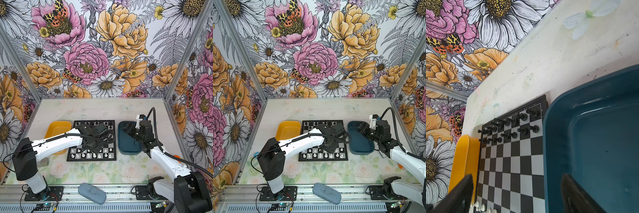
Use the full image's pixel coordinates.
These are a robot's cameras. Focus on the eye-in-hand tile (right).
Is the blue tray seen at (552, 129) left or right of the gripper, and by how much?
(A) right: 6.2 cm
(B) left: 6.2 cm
A
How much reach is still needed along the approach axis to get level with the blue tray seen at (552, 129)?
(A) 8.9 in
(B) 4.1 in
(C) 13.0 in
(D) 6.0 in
B
